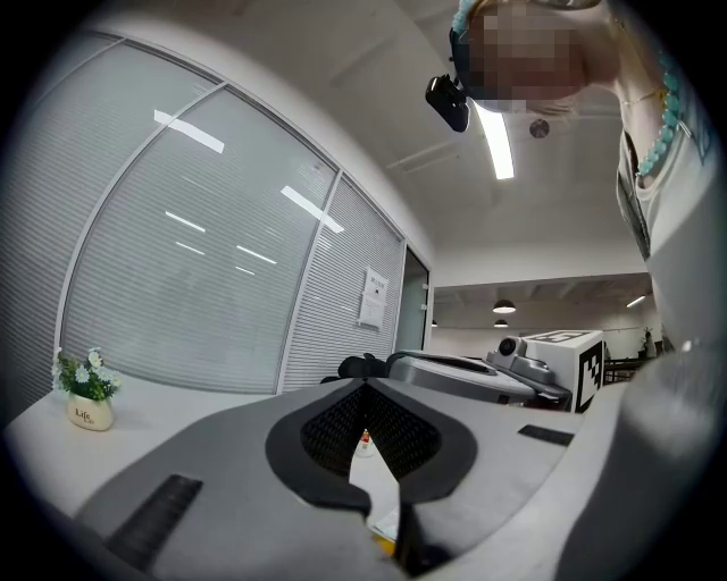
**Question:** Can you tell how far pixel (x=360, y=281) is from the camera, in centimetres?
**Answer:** 140.2

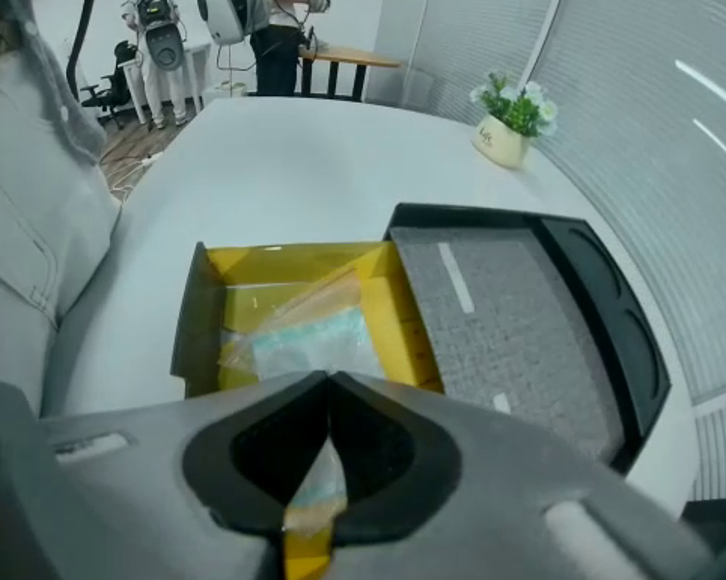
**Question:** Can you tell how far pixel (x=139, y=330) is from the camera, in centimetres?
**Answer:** 12.4

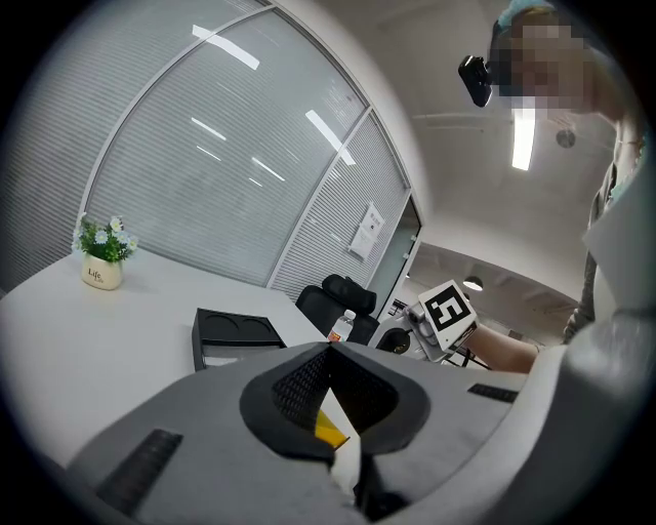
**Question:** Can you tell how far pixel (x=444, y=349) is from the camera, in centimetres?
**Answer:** 15.8

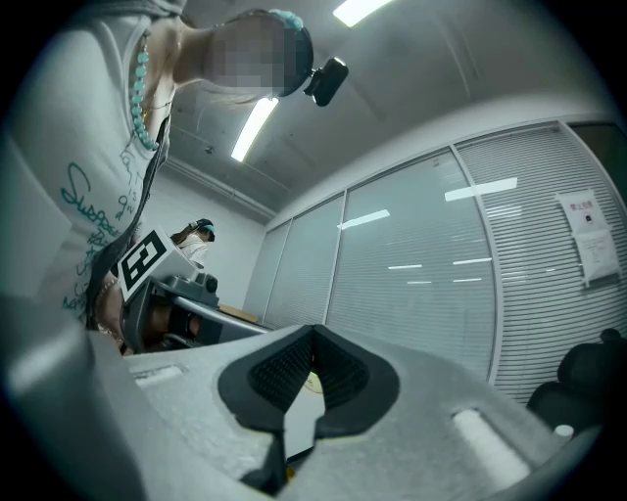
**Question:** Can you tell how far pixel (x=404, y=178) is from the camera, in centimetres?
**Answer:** 109.1

